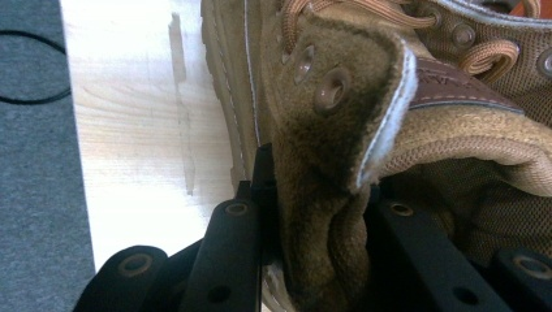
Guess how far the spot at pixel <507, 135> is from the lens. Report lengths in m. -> about 0.070 meters
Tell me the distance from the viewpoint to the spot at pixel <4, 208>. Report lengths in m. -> about 0.767 meters
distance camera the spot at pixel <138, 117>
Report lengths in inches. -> about 9.0 inches
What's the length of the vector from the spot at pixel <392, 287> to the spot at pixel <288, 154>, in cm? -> about 4.1 centimeters
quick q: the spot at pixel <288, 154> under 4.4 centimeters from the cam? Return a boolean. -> false
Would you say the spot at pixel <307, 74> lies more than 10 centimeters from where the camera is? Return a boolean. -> false
